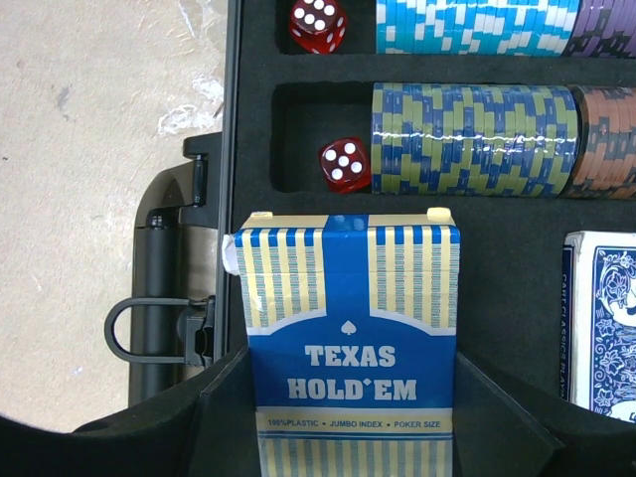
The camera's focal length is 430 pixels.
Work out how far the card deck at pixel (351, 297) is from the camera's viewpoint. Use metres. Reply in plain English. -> Looking through the camera, the card deck at pixel (351, 297) is about 0.115 meters away.
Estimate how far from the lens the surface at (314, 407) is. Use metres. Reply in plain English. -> The surface at (314, 407) has a depth from the camera of 0.128 meters.
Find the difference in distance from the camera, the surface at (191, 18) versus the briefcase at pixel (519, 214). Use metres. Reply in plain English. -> From the viewpoint, the surface at (191, 18) is farther than the briefcase at pixel (519, 214) by approximately 0.076 meters.
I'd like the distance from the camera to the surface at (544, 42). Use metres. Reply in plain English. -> Measured from the camera, the surface at (544, 42) is 0.144 meters away.
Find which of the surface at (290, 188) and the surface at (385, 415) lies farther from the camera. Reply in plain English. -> Of the surface at (290, 188) and the surface at (385, 415), the one sitting further away is the surface at (290, 188).
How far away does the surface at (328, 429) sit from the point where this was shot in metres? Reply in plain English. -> The surface at (328, 429) sits 0.130 meters from the camera.
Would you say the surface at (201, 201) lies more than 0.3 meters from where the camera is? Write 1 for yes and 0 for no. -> 0
